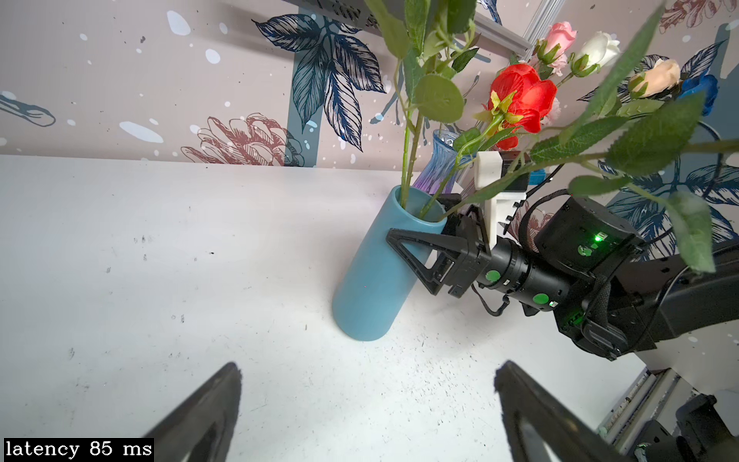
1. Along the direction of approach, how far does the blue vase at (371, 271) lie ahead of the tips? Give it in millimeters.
Estimated 207 mm.
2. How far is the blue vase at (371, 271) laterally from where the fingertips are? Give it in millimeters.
I'd say 8 mm to the right.
